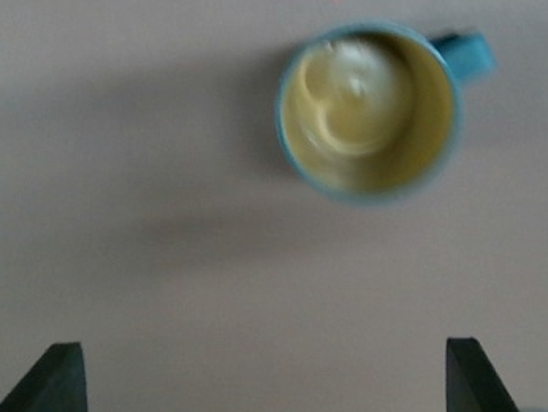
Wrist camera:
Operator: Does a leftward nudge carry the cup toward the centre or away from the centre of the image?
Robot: toward the centre
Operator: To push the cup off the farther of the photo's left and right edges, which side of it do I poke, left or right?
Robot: right
